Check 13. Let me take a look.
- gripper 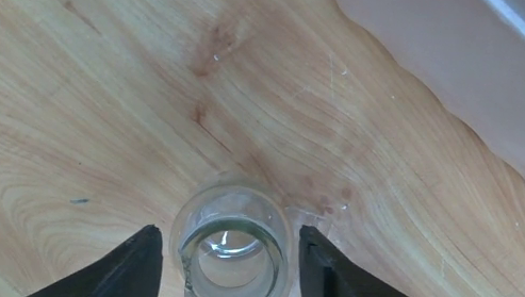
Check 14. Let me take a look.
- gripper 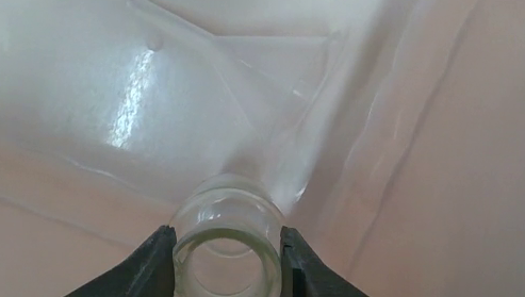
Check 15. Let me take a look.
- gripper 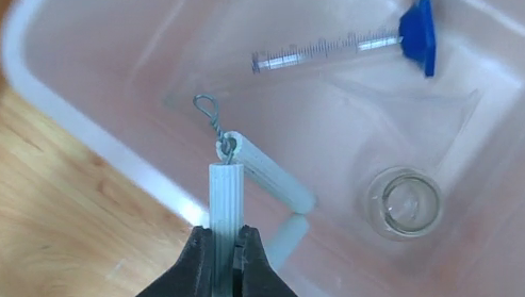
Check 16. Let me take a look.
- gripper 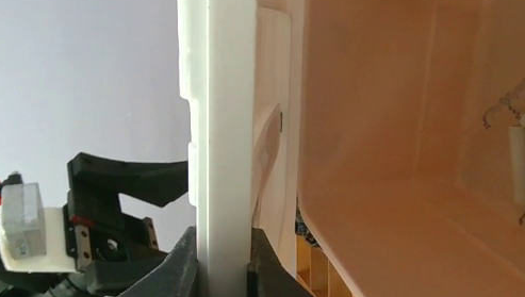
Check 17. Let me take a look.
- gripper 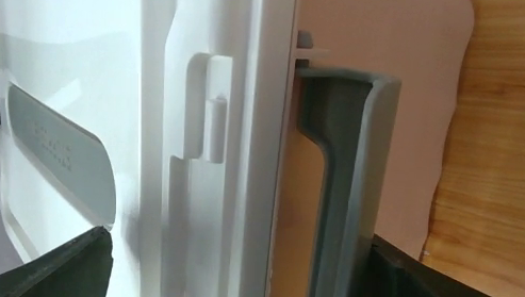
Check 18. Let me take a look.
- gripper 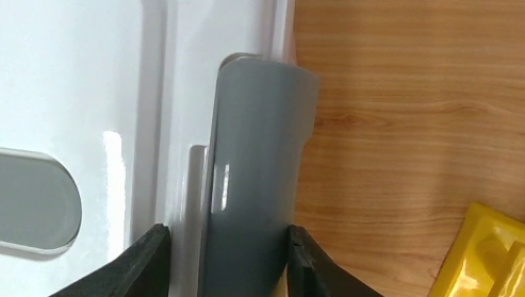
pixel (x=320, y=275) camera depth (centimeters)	9.7
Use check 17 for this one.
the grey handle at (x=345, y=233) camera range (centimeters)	11.4
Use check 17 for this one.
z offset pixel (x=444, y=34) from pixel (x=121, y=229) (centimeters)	4.0
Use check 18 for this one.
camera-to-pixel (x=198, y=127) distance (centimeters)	13.5
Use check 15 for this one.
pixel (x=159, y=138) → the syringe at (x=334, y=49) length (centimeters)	15.1
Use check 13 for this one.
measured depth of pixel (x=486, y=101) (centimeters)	15.6
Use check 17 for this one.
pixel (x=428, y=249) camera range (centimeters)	23.9
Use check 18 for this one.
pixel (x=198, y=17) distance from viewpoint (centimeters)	13.4
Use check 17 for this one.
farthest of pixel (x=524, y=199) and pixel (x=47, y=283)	pixel (x=524, y=199)
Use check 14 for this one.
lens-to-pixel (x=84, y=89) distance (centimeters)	23.6
